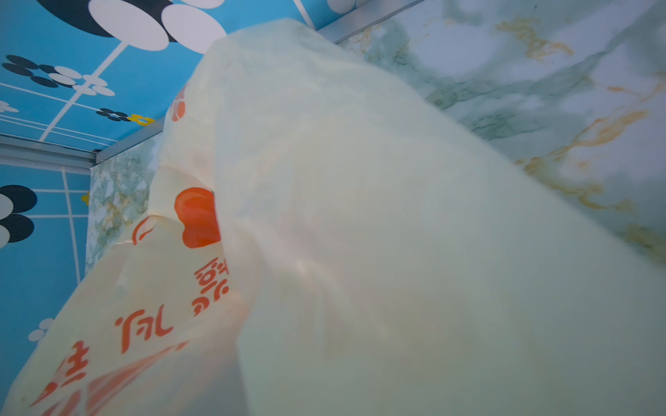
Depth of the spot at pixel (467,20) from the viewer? 0.149 m.
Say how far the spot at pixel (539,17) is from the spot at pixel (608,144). 0.076 m.
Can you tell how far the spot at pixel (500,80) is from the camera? 0.139 m.
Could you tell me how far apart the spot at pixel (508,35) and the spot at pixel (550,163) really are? 0.076 m.
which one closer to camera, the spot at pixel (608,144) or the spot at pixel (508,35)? The spot at pixel (608,144).
